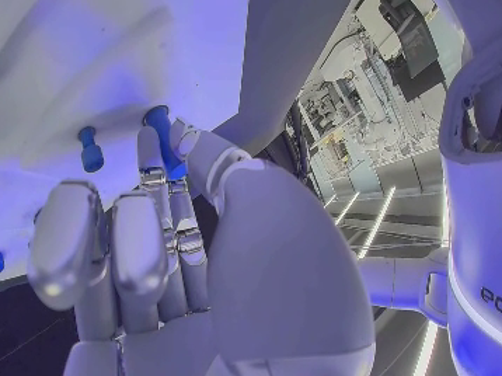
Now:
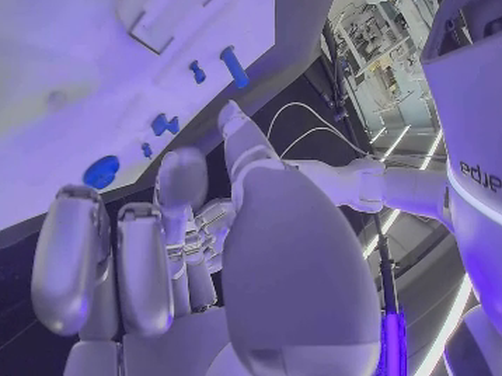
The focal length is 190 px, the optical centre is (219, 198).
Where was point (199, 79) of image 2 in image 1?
[92, 163]
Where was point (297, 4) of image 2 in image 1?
[276, 59]
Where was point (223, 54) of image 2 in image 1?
[148, 116]
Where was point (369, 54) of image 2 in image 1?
[323, 127]
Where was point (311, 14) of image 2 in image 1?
[289, 79]
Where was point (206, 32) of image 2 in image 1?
[106, 73]
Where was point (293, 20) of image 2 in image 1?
[266, 82]
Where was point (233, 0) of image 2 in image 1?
[166, 10]
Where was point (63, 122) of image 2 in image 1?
out of view
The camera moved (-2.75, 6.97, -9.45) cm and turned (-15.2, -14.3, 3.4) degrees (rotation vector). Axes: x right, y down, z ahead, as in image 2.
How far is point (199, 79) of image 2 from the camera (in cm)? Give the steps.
Match in image 1: (92, 163)
Lens distortion: too large to triangulate
Estimated depth ≈ 19.7 cm
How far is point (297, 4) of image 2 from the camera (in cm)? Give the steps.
Match in image 1: (276, 59)
Lens distortion: too large to triangulate
Estimated depth ≈ 21.3 cm
